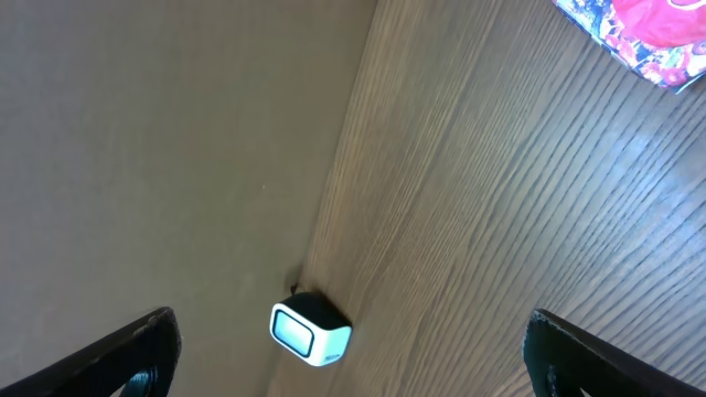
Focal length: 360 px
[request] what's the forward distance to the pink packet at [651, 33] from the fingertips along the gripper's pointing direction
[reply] 18.8 cm.
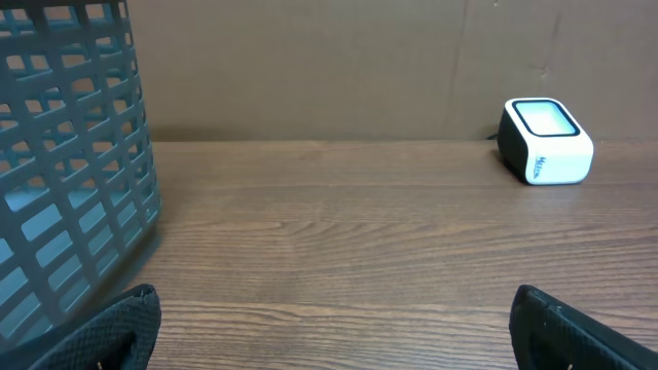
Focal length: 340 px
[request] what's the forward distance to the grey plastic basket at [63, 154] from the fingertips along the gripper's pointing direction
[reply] 14.2 cm.
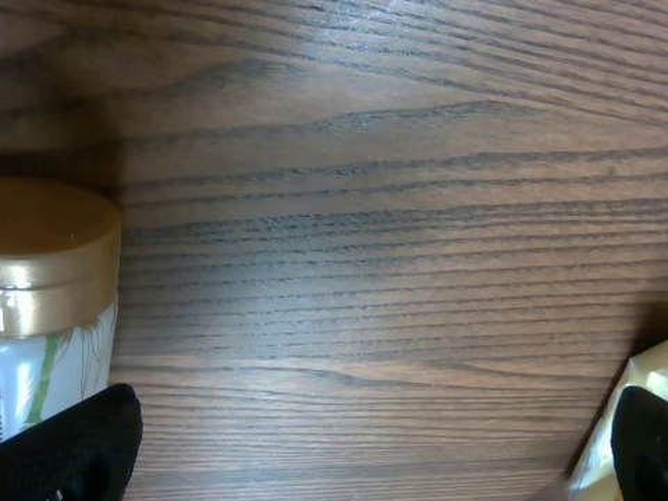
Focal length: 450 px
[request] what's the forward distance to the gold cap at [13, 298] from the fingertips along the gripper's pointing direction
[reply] 2.4 cm.
